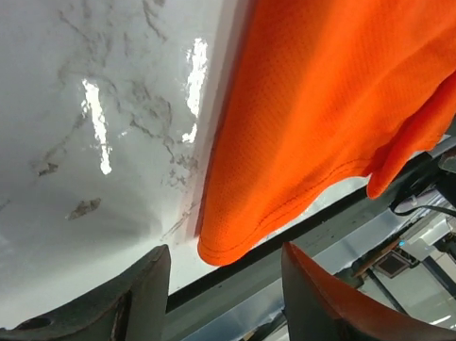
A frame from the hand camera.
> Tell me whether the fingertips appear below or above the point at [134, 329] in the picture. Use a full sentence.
The fingertips appear above the point at [134, 329] in the picture.
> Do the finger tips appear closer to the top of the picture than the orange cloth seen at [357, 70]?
No.
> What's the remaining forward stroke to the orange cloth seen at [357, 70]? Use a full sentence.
To be level with the orange cloth seen at [357, 70], the gripper must still advance 1.4 inches.
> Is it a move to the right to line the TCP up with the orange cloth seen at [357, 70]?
Yes
